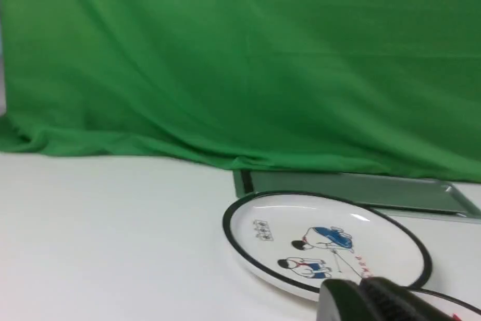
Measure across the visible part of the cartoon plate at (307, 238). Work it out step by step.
Actual size ~ 18.7 cm
Edges: (224, 229), (431, 269)
Size in pixels = sqrt((431 - 224)**2 + (269 - 229)**2) = 211 px
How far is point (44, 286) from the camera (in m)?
0.40
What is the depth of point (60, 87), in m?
0.64
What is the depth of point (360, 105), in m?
0.63
